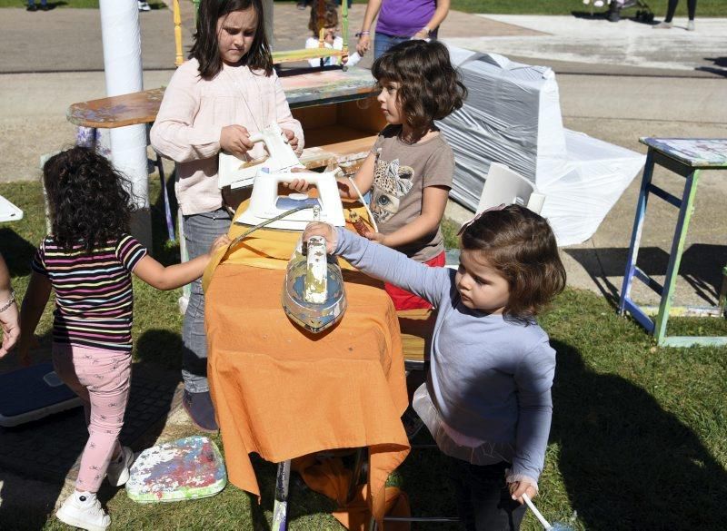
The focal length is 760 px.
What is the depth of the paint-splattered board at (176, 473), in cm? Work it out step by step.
Endpoints: (125, 485), (226, 470)
Real span ≈ 39.8 cm
Span in pixels = √((226 - 125)² + (485 - 470)²) = 102 px
Depth = focal length · real span / span in pixels = 760 · 39.8 / 102 = 296.5 cm
